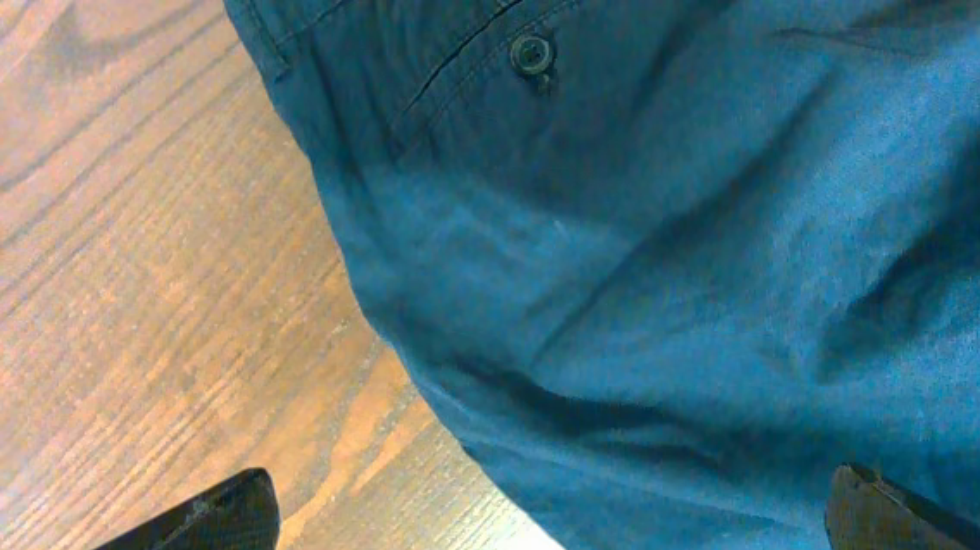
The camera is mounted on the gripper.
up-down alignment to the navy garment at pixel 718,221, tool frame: up 2.1 centimetres
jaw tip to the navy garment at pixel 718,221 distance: 12.1 centimetres
